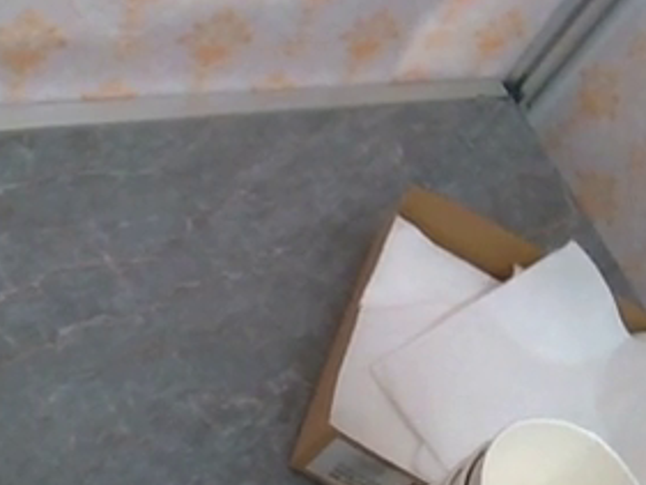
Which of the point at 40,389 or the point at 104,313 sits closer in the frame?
the point at 40,389

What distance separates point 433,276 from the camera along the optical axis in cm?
64.0

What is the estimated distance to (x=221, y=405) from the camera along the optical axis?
538 millimetres

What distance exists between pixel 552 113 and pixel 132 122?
0.433 metres

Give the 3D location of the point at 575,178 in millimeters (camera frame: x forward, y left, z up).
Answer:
(883, -237, 59)

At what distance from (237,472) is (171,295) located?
12.3cm

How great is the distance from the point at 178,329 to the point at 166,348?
16mm

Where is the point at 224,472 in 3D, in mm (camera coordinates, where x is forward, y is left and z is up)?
(512, 57, -133)

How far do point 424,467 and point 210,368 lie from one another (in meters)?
0.143

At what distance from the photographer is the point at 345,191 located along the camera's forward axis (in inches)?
27.21

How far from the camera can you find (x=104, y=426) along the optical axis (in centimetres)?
49.7

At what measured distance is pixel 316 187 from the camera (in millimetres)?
680

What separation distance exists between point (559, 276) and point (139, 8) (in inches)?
13.46

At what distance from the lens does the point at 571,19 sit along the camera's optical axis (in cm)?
83.8

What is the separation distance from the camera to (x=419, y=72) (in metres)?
0.828

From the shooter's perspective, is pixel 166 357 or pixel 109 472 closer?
pixel 109 472

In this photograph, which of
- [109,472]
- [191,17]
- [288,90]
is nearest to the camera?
[109,472]

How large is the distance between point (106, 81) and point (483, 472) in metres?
0.420

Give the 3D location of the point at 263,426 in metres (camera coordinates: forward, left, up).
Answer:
(0.542, 0.037, -0.112)

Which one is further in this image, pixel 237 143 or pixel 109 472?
pixel 237 143

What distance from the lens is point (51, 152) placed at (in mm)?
597

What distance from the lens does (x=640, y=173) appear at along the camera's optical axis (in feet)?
2.712

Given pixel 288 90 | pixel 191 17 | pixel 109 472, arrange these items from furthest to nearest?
pixel 288 90 → pixel 191 17 → pixel 109 472
